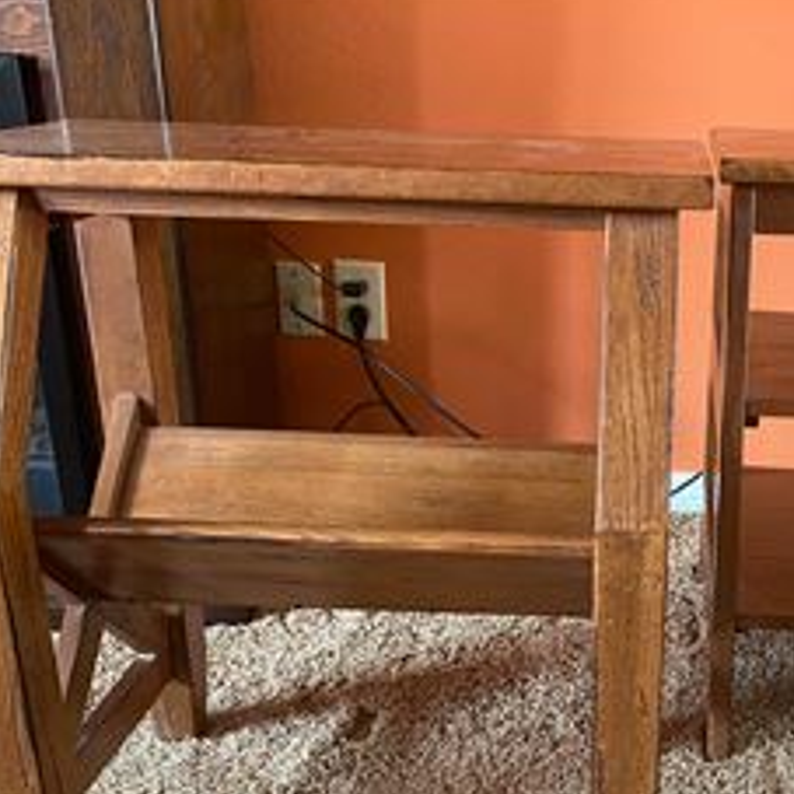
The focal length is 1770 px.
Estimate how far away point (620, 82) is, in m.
2.057
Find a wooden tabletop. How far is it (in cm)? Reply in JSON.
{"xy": [323, 162], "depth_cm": 131.5}
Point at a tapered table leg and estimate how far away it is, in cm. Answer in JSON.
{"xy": [627, 578], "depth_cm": 133.4}
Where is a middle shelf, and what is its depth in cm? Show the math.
Pixel: (337, 526)
Opposite edges: (36, 526), (589, 526)
Size in the image = 589 - 36 = 553 px
Real size ≈ 45.7 cm
Depth = focal length · real size / size in the image = 1770 · 45.7 / 553 = 146.3 cm
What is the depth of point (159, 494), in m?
1.568
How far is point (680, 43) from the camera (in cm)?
203.5
